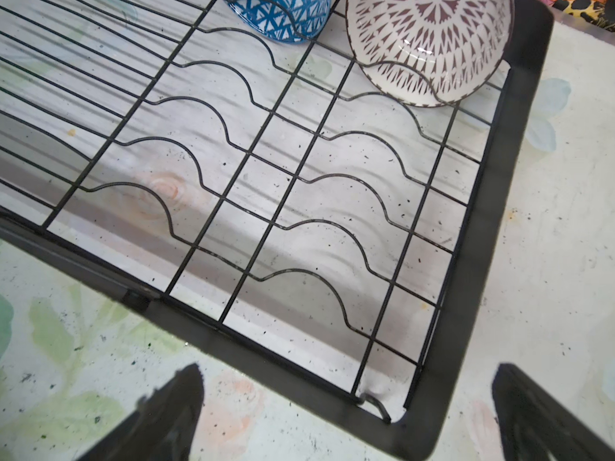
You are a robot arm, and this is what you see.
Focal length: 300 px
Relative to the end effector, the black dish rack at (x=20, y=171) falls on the left.
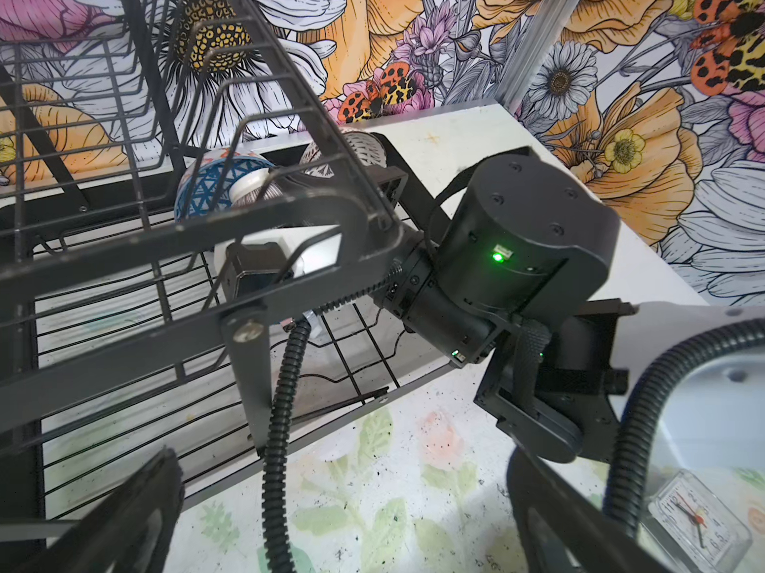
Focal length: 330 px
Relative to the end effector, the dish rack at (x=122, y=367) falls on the left.
